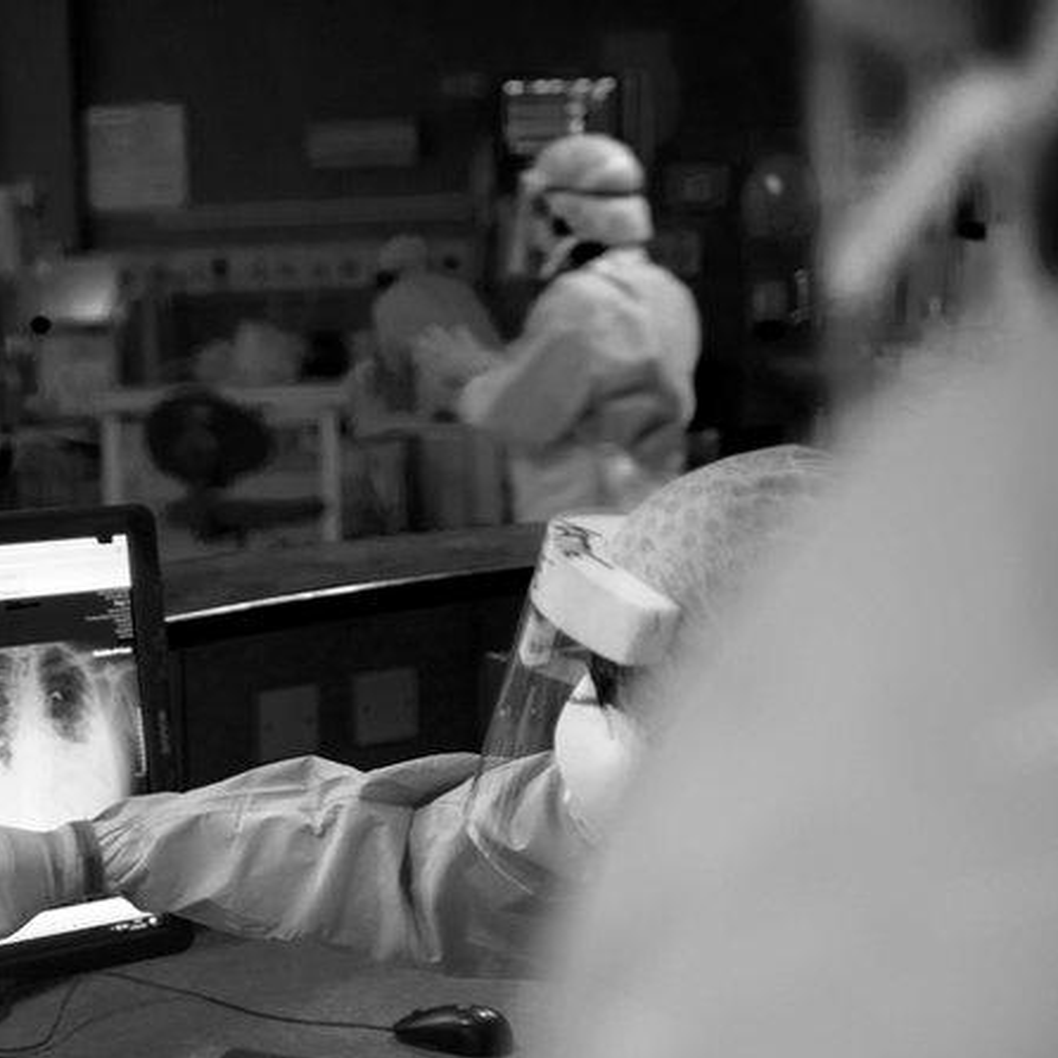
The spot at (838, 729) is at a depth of 1.0 meters.
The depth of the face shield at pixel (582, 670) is 1.9 meters.
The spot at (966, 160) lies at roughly 1.0 meters from the camera.
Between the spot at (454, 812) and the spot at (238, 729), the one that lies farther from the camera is the spot at (238, 729).
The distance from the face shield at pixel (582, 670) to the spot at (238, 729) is 0.7 meters.
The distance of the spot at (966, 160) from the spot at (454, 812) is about 1.0 meters.
